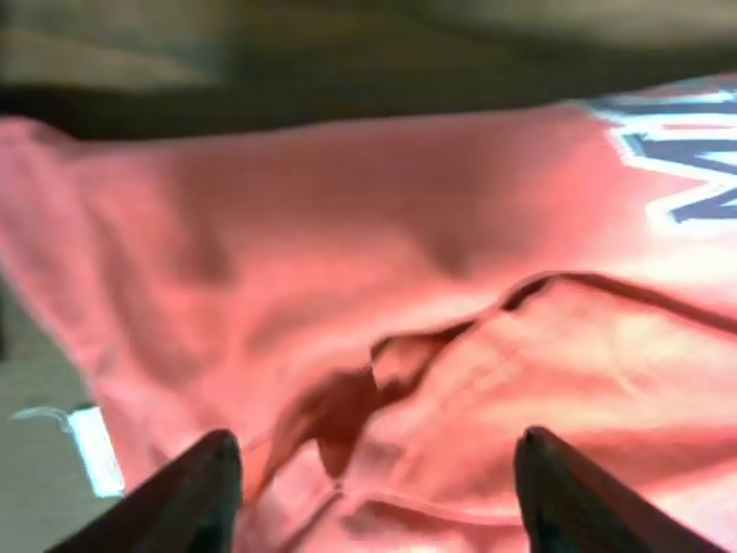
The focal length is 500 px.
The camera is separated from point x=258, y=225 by 0.13 metres.
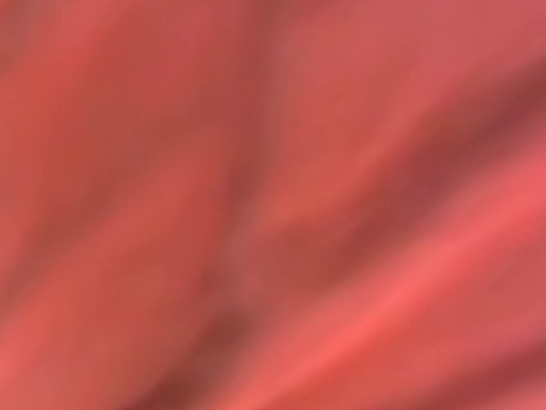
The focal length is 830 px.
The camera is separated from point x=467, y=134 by 0.23 metres.
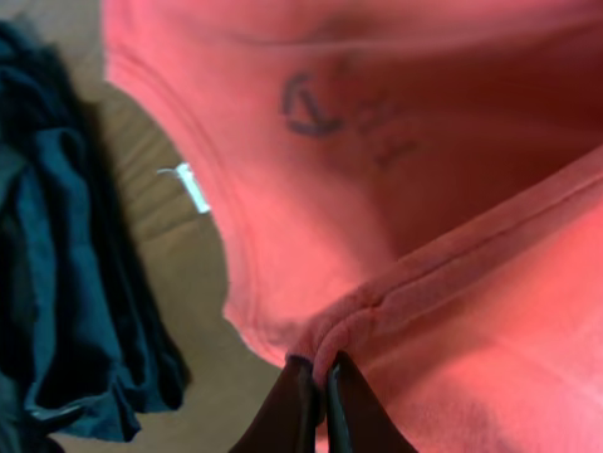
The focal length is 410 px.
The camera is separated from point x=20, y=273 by 0.25 metres.
